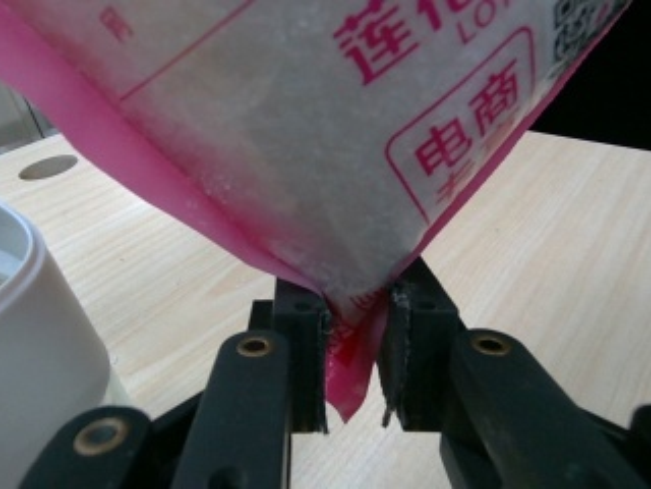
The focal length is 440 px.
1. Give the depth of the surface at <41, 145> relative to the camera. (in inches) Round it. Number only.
16
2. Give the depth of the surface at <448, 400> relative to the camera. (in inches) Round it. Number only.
3
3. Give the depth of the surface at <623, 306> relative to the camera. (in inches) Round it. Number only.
7
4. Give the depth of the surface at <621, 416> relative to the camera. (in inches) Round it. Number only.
6
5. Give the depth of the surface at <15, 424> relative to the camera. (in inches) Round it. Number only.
3
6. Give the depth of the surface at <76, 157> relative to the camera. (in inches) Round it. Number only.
14
